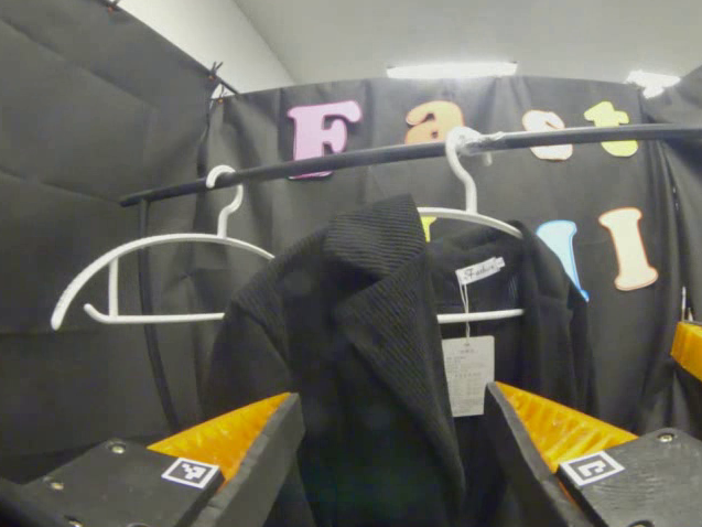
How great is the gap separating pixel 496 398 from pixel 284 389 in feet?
0.42

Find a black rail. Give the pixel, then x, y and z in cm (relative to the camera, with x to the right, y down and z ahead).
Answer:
[402,156], at (5.1, -12.1, 33.4)

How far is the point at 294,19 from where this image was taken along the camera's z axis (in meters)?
1.94

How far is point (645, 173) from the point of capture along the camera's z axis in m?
0.80

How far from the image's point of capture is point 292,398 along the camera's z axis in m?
0.16

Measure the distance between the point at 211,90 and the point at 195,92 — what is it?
0.12 meters

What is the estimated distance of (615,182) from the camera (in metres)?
0.85

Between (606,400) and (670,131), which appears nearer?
(670,131)

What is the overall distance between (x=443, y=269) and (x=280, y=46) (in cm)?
279.8

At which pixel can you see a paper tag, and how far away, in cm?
(466, 374), 29.9 cm

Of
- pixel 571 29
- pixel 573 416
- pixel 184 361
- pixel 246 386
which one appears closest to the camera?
pixel 573 416

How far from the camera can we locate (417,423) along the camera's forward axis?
20.4cm

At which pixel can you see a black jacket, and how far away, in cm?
[369, 332], 21.0 cm

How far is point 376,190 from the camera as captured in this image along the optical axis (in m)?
1.14

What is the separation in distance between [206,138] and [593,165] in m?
1.46

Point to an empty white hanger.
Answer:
(147, 266)

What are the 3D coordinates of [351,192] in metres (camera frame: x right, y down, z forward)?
(-0.002, -0.271, 1.166)

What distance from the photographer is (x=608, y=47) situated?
1574mm

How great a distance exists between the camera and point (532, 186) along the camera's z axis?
3.180ft

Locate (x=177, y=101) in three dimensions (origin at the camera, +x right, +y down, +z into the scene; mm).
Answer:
(-705, -683, 1131)

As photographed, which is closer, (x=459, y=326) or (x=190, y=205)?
(x=459, y=326)
